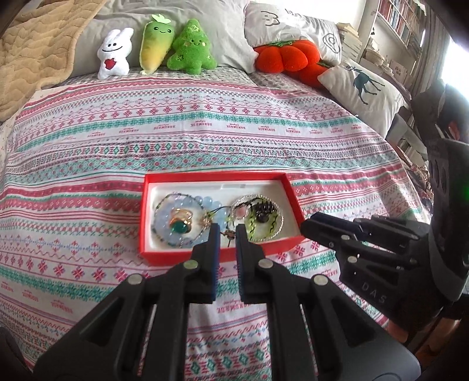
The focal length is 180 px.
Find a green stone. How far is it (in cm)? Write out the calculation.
Location: (179, 226)
Opposite edges: (171, 224), (190, 230)
Apparent size = √((190 - 171)² + (230 - 224)²) = 20 px
Actual size ≈ 2.0 cm
Depth = focal length × actual size / apparent size = 180 × 2.0 / 20 = 18.0 cm
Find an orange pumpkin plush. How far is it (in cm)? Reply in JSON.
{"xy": [298, 58], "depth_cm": 56.7}
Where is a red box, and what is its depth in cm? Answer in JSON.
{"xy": [161, 258], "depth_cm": 15.2}
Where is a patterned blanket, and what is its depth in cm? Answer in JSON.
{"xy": [83, 146], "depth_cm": 22.9}
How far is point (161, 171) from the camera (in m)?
0.250
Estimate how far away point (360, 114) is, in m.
0.546
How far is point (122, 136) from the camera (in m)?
0.269
